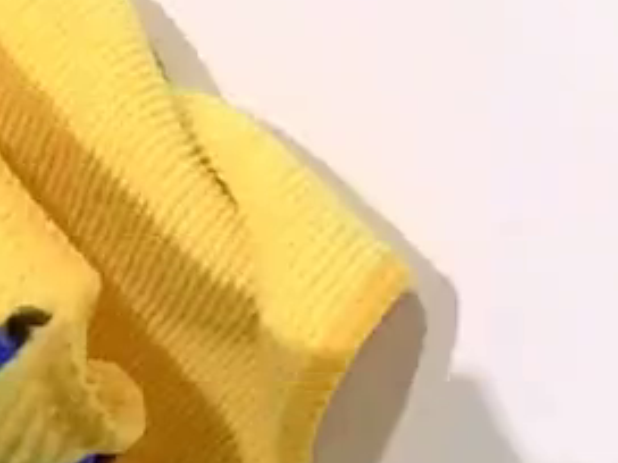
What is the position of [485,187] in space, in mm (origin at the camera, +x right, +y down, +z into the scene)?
(26, -6, 161)

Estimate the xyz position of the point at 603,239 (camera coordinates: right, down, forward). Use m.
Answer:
(0.042, 0.001, 0.155)

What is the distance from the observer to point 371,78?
167 millimetres

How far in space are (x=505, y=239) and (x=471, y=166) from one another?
0.48 inches

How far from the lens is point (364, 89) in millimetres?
168

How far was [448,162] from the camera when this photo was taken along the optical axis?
0.163m

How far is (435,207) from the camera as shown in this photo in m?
0.165

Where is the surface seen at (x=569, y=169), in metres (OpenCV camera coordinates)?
(0.037, -0.009, 0.156)

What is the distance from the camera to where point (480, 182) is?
162 millimetres

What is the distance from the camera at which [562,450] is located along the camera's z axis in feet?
0.514

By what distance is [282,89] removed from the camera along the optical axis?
0.174 metres

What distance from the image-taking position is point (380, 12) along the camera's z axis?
0.165 metres

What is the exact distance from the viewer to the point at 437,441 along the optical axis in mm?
163
